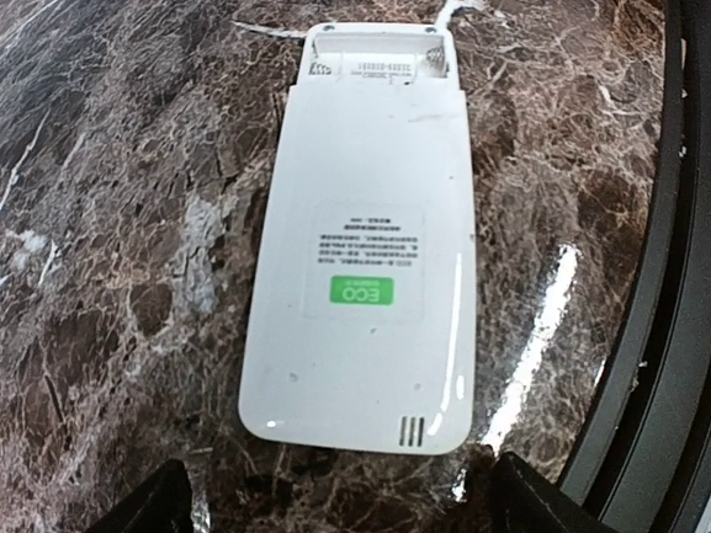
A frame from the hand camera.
Query: How far back from the lens is point x=250, y=150?
Result: Around 13.5 centimetres.
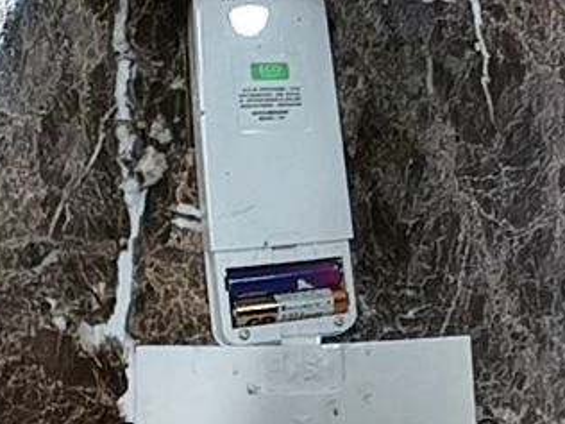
Query: How far back from the lens is point x=63, y=347?
Result: Around 20.6 centimetres.
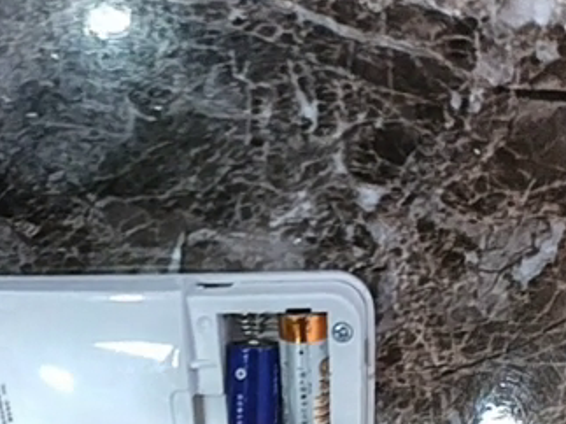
Query: How far back from the lens is the gold battery at x=305, y=403?
Result: Around 11.4 centimetres.
